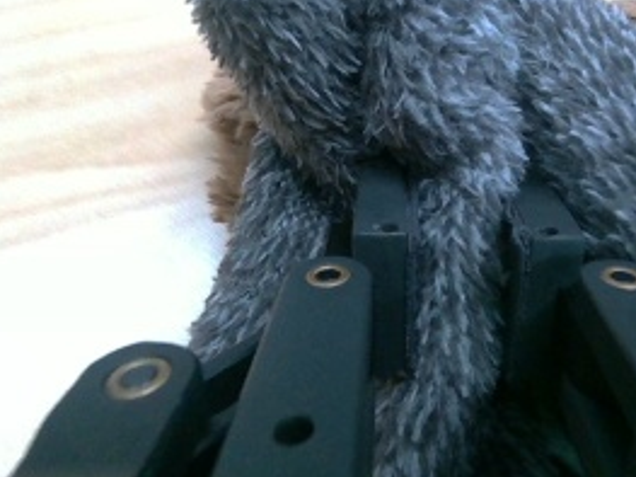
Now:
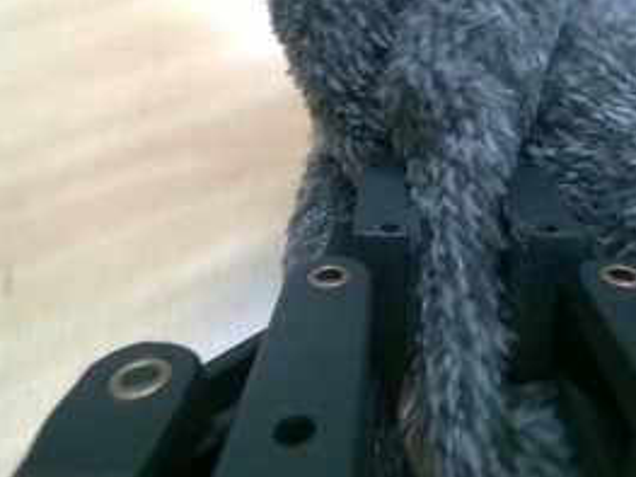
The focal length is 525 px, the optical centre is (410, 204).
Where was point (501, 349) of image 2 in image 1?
moved
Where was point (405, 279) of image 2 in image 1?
on the gripper
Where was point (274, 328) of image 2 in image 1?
on the gripper
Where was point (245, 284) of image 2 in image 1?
hidden
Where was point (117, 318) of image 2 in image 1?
out of view
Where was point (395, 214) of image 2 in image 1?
on the gripper
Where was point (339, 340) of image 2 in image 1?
on the gripper
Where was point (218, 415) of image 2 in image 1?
on the gripper
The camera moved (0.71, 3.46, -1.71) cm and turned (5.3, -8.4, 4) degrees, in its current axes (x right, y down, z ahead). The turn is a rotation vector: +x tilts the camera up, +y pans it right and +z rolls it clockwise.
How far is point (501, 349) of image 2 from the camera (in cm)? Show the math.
Match in image 1: it moved, so can't triangulate
Depth by eye ~ 8.3 cm
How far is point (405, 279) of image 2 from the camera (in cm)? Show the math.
Match in image 1: it moves with the camera, so can't triangulate
Depth by eye ~ 8.3 cm
